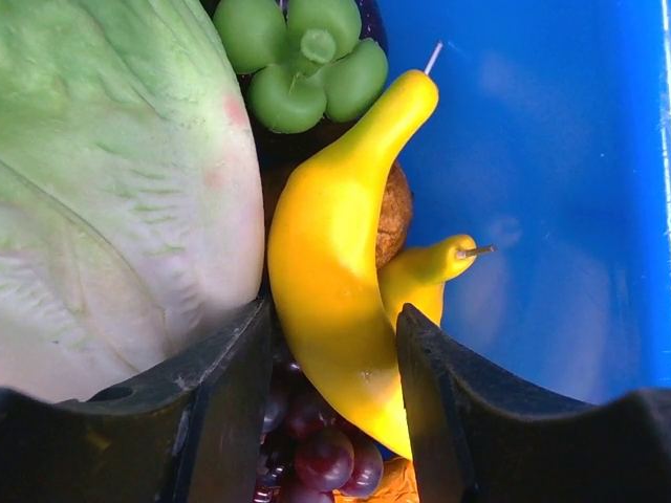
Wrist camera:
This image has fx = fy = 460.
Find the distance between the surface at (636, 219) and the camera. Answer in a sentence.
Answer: The estimated depth of the surface at (636, 219) from the camera is 10.0 centimeters.
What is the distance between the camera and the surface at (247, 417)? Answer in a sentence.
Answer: The range from the camera to the surface at (247, 417) is 11.0 centimeters.
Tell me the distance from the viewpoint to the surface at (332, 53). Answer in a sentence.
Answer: The depth of the surface at (332, 53) is 11.7 centimeters.
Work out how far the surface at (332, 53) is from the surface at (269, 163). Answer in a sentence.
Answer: Taking depth into account, the surface at (332, 53) and the surface at (269, 163) are 4.5 centimeters apart.
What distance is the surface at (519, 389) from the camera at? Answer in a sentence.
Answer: The surface at (519, 389) sits 7.8 centimeters from the camera.
